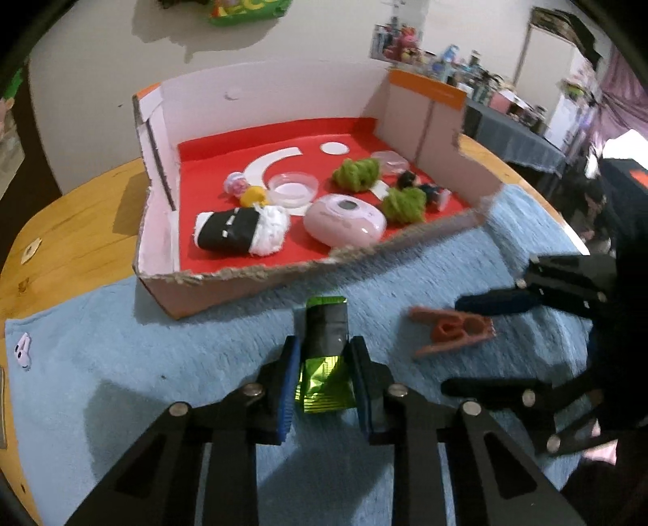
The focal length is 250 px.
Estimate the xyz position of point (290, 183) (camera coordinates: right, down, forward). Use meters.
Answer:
(-0.029, -0.083, 0.200)

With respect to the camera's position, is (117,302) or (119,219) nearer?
(117,302)

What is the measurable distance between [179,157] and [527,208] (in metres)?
0.458

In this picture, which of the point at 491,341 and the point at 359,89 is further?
the point at 359,89

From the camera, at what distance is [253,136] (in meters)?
0.245

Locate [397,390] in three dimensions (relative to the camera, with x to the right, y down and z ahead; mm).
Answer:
(23, 35, 72)

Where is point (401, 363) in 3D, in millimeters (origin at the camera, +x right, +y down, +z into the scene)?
(43, 46, 127)

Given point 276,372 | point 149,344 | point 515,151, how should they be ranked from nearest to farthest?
point 276,372 < point 149,344 < point 515,151

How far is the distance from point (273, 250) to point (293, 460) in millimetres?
118

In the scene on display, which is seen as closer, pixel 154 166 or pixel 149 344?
pixel 149 344

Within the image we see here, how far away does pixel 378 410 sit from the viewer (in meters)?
0.066

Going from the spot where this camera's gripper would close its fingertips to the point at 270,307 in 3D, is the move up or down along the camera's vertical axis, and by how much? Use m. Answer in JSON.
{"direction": "up", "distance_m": 0.019}

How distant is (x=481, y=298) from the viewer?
5.18 inches

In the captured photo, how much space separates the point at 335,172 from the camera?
20.8cm

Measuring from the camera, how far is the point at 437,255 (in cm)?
17.9

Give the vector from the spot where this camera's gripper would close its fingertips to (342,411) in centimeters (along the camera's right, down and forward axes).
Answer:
(0.9, 2.9, -2.0)

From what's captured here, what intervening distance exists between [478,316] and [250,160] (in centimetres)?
25.3

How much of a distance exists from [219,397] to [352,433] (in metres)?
0.069

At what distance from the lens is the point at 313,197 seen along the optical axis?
19.4 cm

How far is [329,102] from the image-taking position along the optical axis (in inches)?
9.69

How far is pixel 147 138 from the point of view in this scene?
12.9 centimetres

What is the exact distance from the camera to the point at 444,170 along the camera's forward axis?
0.225 meters

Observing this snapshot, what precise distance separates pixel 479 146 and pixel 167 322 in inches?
23.93

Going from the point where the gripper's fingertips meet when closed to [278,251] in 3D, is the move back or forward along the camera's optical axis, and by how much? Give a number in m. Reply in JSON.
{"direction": "forward", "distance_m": 0.021}

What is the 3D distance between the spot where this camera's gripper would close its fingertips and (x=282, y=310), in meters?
0.032

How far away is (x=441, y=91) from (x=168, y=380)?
1.079ft

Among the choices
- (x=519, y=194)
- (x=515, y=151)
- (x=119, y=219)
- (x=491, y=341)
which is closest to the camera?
(x=491, y=341)
